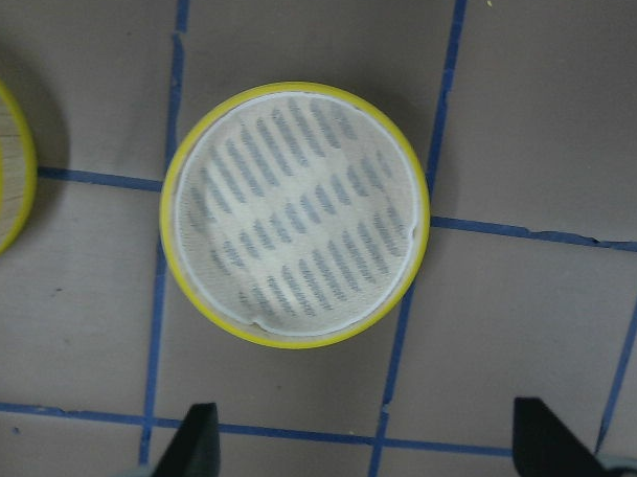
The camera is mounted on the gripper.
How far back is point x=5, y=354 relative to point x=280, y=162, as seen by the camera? around 2.4 in
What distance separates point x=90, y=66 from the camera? around 15.6 in
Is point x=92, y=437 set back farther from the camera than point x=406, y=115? yes
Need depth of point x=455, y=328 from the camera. around 18.1 in
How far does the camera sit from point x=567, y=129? around 16.4 in
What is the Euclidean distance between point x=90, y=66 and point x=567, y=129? around 15.9 in
